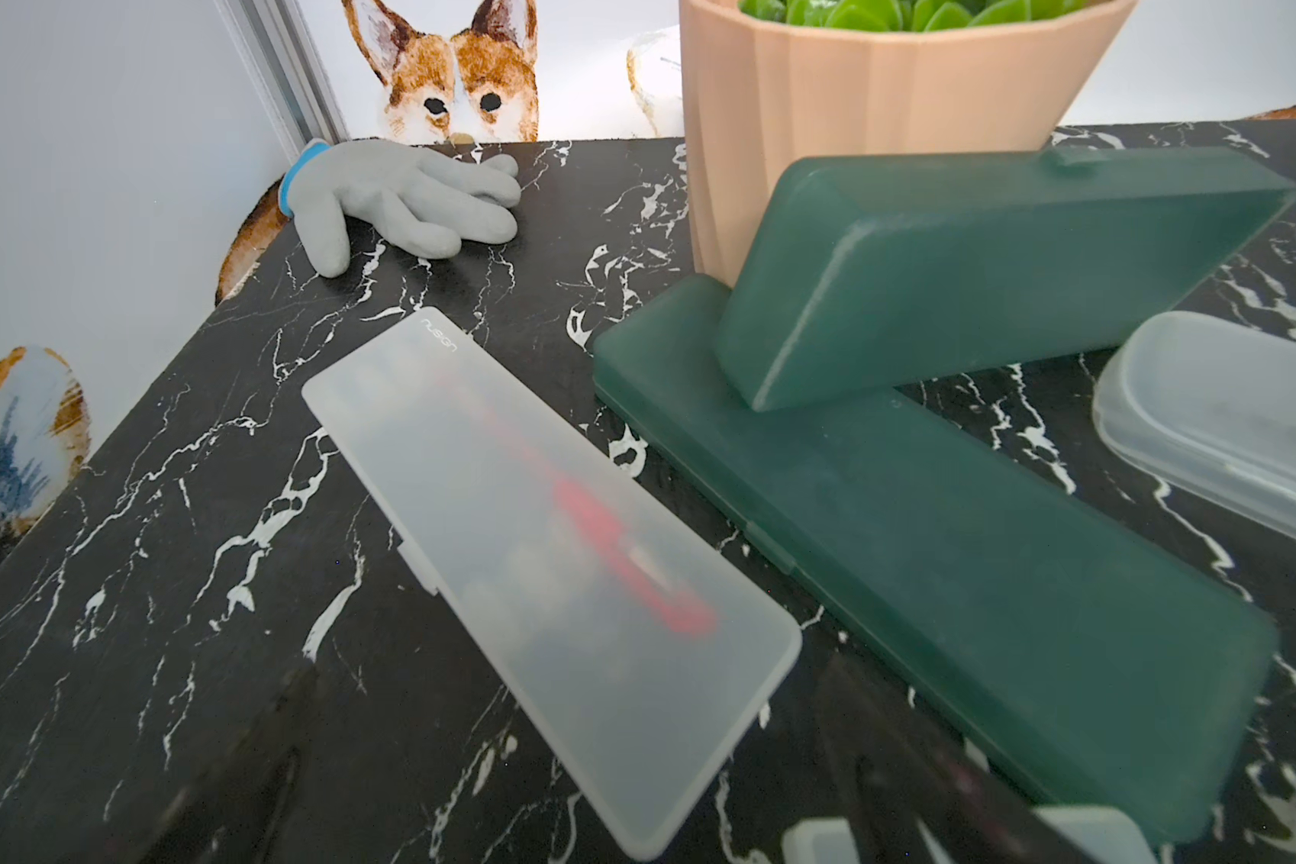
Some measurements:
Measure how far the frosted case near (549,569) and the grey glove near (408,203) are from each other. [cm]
Estimated: 24 cm.
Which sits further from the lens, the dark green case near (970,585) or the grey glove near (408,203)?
It would be the grey glove.
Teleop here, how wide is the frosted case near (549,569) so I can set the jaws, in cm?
I'd estimate 7 cm.
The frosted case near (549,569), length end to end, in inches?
I'd put the frosted case near (549,569) at 8 in.
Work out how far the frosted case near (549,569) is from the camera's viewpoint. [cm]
Looks like 16 cm.
